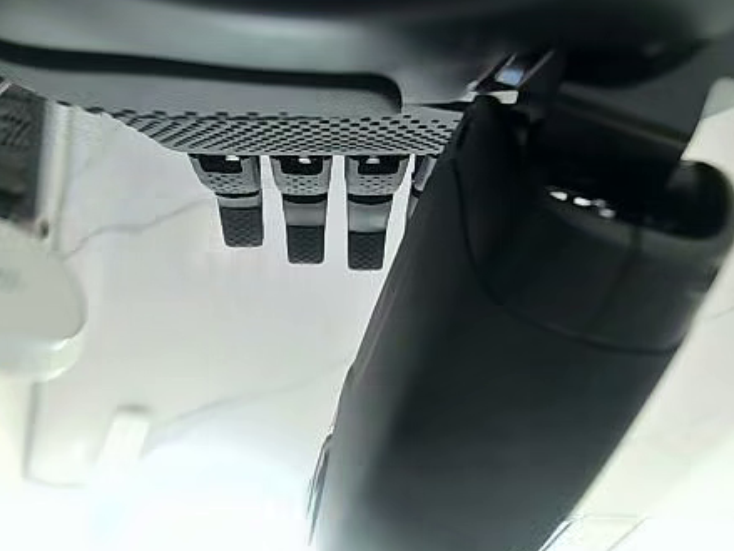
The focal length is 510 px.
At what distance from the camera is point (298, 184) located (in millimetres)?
167

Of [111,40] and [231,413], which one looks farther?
[231,413]

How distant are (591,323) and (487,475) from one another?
0.092 ft

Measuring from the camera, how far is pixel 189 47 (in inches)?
2.30

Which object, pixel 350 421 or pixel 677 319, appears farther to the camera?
pixel 350 421

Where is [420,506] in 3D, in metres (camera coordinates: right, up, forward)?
(0.008, -0.035, 0.079)

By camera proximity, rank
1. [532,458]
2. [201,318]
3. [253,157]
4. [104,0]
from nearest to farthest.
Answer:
[104,0] → [532,458] → [253,157] → [201,318]

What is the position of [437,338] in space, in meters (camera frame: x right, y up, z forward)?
(0.009, -0.008, 0.068)

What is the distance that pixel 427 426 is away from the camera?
0.242ft

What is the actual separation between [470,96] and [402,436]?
4.9 centimetres

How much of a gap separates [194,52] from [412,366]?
5.0 centimetres

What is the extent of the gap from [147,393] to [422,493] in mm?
1022

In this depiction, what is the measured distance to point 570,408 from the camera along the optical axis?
0.225 ft

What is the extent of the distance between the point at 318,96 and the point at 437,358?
0.039m

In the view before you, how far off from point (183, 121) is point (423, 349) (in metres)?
0.058

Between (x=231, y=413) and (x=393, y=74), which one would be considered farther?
(x=231, y=413)

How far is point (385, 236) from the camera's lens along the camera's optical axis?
0.197 meters

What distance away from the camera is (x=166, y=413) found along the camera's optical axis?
101.4cm

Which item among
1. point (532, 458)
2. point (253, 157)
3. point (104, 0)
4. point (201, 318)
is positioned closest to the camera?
point (104, 0)

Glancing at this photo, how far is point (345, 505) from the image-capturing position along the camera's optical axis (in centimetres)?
8.5

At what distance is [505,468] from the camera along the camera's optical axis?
0.074 meters

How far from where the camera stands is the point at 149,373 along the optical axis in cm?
95.5

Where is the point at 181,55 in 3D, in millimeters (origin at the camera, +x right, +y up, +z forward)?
(-23, 27, 60)
